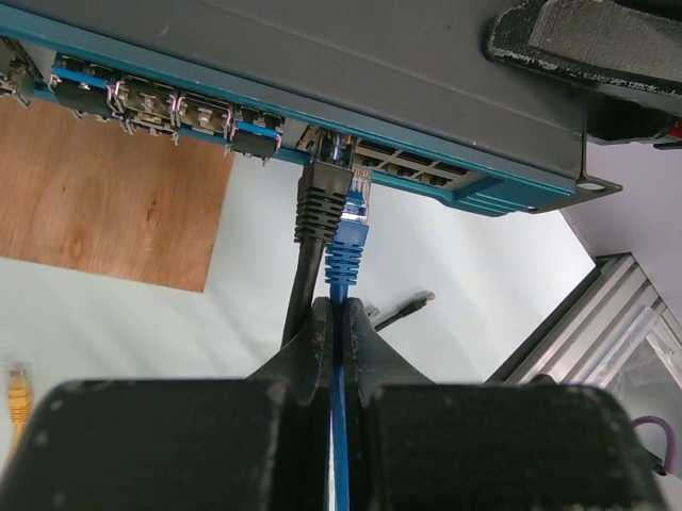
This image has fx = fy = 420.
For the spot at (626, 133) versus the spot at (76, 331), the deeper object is the spot at (76, 331).
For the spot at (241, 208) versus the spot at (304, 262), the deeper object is the spot at (241, 208).
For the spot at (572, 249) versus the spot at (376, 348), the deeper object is the spot at (572, 249).
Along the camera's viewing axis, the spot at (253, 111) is 114 mm out.
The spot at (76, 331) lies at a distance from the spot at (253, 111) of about 325 mm.
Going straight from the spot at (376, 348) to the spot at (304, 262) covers 40 mm.
